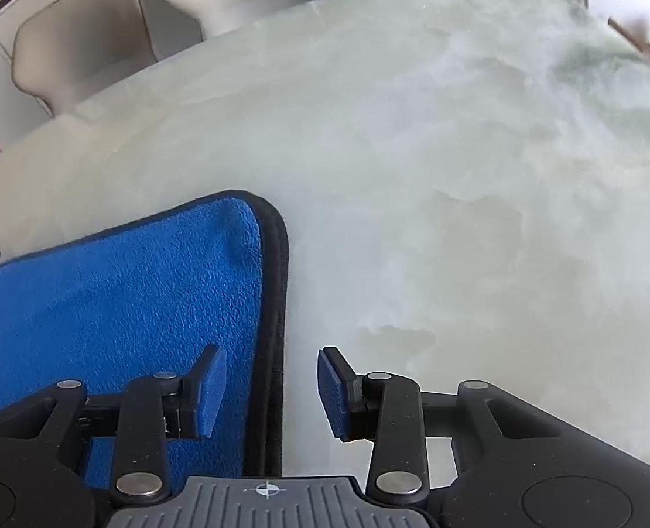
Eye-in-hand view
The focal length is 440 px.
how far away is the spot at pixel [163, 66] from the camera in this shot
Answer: 48.1 cm
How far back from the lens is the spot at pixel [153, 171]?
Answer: 32.9 cm
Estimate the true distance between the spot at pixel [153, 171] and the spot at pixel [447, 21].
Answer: 28.7 cm
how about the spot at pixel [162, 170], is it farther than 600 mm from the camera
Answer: no
